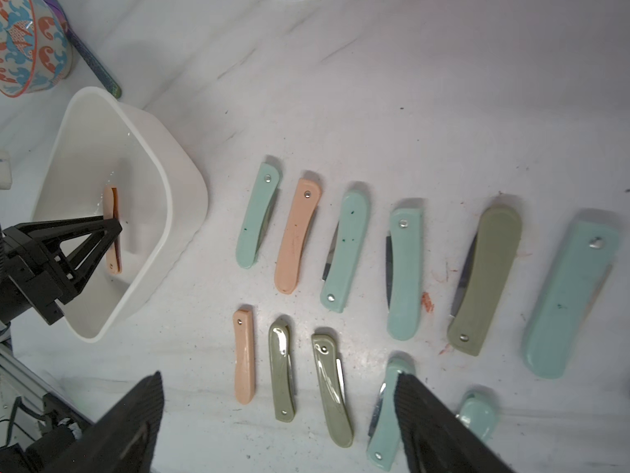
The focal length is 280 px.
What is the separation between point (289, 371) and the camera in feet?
0.891

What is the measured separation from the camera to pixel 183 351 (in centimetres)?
32.6

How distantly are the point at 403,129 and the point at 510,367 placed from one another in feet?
0.576

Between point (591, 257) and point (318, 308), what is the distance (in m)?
0.181

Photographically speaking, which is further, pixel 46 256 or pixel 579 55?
pixel 46 256

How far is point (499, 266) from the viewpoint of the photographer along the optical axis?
20.2 cm

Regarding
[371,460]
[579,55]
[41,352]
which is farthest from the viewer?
[41,352]

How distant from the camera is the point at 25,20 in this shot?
0.986ft

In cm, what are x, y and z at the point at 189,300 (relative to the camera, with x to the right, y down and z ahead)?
(-14.8, 7.0, 30.9)

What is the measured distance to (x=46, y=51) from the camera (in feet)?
0.887

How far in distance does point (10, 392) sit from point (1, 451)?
0.952 feet

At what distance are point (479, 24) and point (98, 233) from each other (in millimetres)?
375

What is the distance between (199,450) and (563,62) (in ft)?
1.598

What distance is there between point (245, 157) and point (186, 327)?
0.671ft

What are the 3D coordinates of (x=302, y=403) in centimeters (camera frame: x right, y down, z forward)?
(-1.5, 15.5, 28.0)

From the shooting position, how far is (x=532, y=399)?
0.713ft

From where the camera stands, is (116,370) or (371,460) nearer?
(371,460)

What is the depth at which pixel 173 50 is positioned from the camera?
0.266 meters

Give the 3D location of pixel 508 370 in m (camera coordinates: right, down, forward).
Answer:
(0.135, 0.088, 0.219)

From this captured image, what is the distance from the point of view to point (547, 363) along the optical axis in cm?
20.4

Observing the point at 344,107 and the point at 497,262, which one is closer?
the point at 497,262

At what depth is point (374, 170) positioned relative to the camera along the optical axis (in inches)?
8.88

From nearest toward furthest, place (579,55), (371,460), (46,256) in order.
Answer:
(579,55), (46,256), (371,460)
